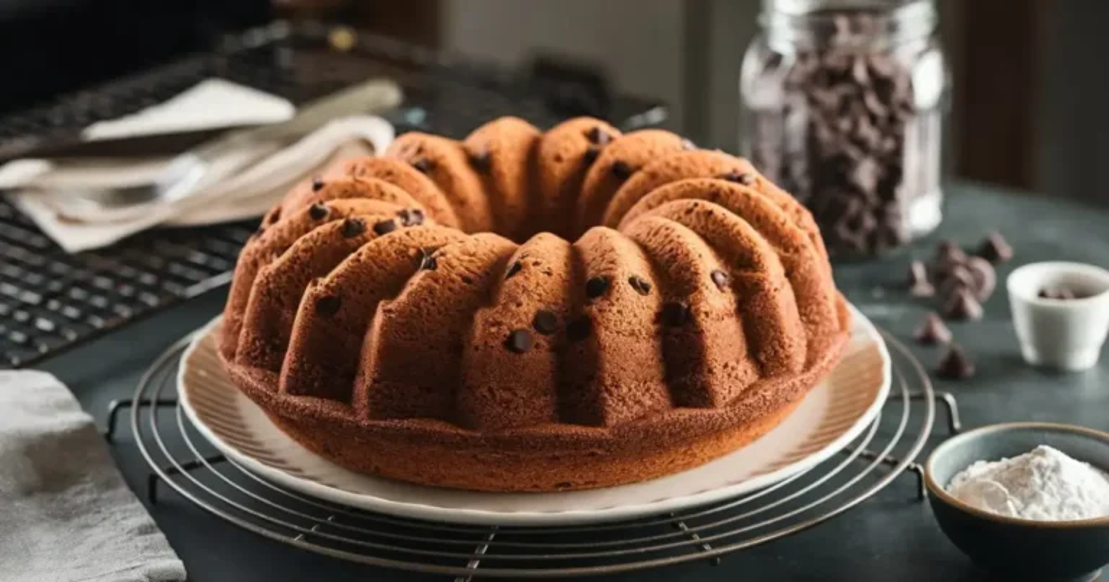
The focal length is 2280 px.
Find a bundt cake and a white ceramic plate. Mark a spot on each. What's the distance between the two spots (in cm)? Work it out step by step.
Bundt cake: pixel (532, 309), depth ≈ 86.9 cm
White ceramic plate: pixel (605, 504), depth ≈ 87.6 cm
Offset in the image plane ≈ 8.0 cm
Depth offset = 87.6 − 86.9 = 0.7 cm
Distance = √(offset in the image plane² + depth offset²) = √(8.0² + 0.7²) = 8.0 cm
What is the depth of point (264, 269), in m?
0.930
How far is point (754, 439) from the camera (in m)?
0.920
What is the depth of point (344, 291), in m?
0.894
